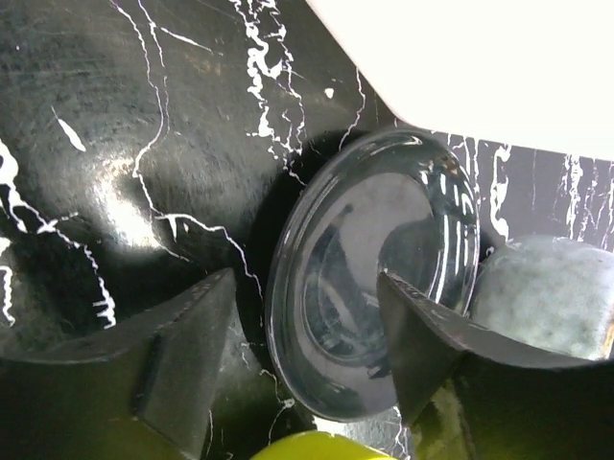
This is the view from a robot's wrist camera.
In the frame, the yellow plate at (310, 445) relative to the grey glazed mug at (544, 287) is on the left.
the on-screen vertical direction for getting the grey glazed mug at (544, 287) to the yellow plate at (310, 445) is down
